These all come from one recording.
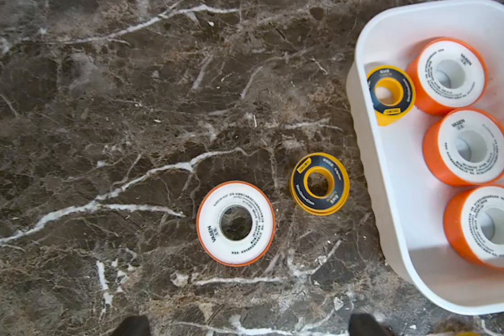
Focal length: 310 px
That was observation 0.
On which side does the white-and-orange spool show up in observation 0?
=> Right.
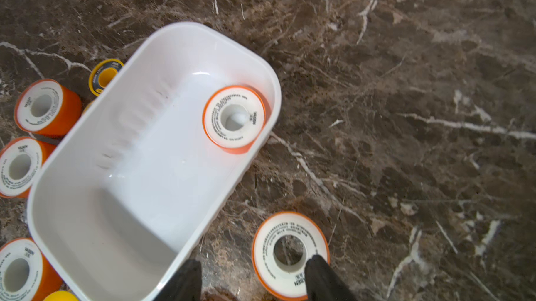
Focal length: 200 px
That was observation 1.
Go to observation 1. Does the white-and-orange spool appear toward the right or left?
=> Left.
